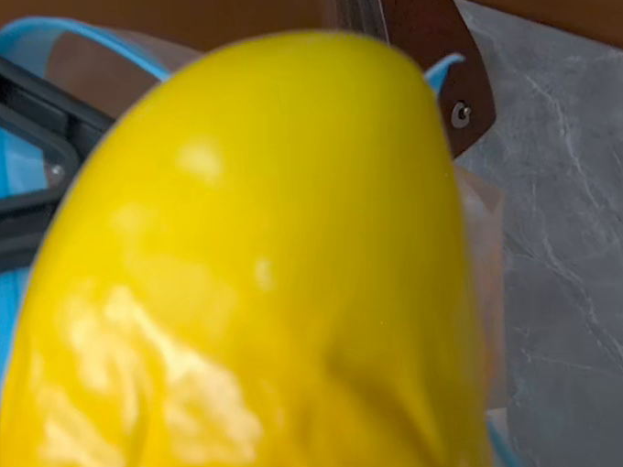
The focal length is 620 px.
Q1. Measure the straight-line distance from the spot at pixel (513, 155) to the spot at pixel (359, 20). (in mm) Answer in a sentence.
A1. Taking depth into account, the spot at pixel (513, 155) and the spot at pixel (359, 20) are 154 mm apart.

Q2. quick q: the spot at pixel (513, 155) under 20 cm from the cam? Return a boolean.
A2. False

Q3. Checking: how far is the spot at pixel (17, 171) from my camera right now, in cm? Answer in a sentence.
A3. Relative to the camera, the spot at pixel (17, 171) sits at a depth of 10.8 cm.

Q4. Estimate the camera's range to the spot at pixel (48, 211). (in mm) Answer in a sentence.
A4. The distance between the lens and the spot at pixel (48, 211) is 102 mm.

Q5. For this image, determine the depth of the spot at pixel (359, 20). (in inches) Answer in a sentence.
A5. The depth of the spot at pixel (359, 20) is 16.1 in.

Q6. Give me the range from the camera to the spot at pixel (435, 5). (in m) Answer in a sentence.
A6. The camera sees the spot at pixel (435, 5) at a depth of 0.419 m.

